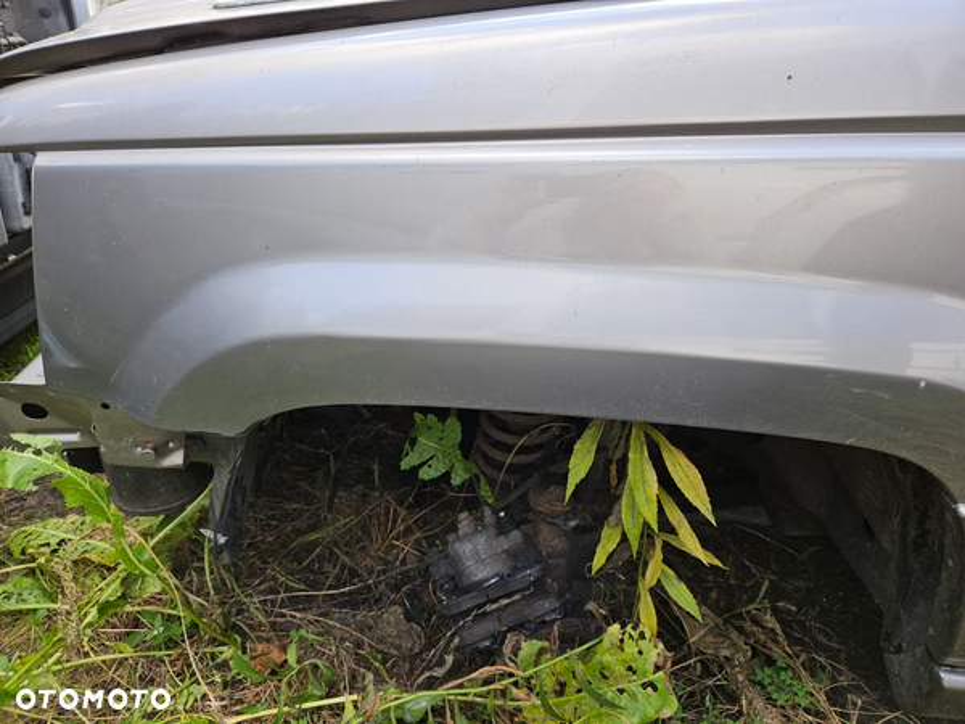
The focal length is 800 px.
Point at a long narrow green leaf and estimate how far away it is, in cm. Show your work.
Location: (642, 475)
Endpoints: (634, 423), (650, 526)
Size in pixels = √((650 - 634)² + (526 - 423)²) = 104 px
Actual size ≈ 10.9 cm
Depth = focal length × actual size / size in pixels = 800 × 10.9 / 104 = 83.8 cm
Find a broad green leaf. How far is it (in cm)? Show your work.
Location: (61, 541)
Endpoints: (10, 536), (111, 546)
Size in pixels = √((111 - 10)² + (546 - 536)²) = 101 px
Actual size ≈ 14.4 cm
Depth = focal length × actual size / size in pixels = 800 × 14.4 / 101 = 114.1 cm
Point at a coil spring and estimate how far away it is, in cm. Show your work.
Location: (513, 444)
Endpoints: (473, 460), (558, 425)
Size in pixels = √((558 - 473)² + (460 - 425)²) = 92 px
Actual size ≈ 11.8 cm
Depth = focal length × actual size / size in pixels = 800 × 11.8 / 92 = 102.6 cm
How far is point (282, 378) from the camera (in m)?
0.73
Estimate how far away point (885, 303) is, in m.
0.66
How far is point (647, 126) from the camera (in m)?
0.67
